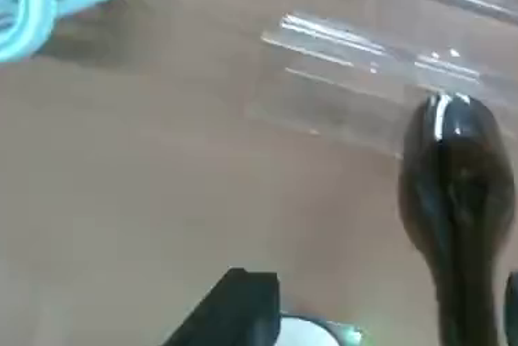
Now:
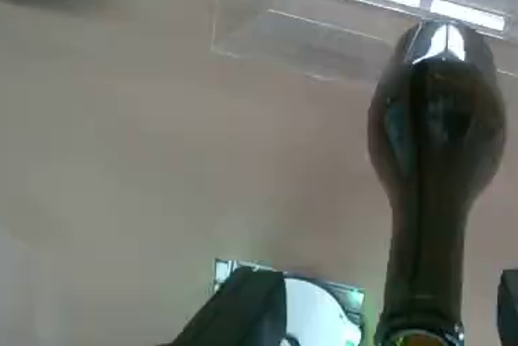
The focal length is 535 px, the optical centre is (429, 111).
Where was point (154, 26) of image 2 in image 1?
[179, 81]
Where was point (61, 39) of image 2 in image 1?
[88, 90]
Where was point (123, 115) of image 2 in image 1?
[142, 161]
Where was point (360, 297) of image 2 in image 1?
[357, 335]
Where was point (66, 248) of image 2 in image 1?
[74, 288]
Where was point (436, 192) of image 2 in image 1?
[468, 257]
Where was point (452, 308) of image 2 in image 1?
out of view
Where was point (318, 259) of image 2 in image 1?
[320, 300]
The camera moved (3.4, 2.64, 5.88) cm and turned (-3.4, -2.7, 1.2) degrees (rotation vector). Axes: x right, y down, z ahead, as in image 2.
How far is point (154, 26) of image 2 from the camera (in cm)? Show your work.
Same point in image 1: (179, 81)
Lens distortion: small
With the camera's turn undone = (179, 81) rotated by (3.4, 2.7, -1.2) degrees = (207, 55)
Parallax in x = 207 - 154 = 53 px
Pixels from centre = 207 - 429 = -222 px
Depth = (focal length * move right - pixels from centre * move ahead) / parallax = (535 * 3.4 - (-222) * 5.88) / 53 = (1819 - (-1305.36)) / 53 = 3124.36 / 53 = 59.0 cm
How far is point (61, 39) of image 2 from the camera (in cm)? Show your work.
Same point in image 1: (88, 90)
Lens distortion: too large to triangulate
Depth by eye ~ 59.6 cm
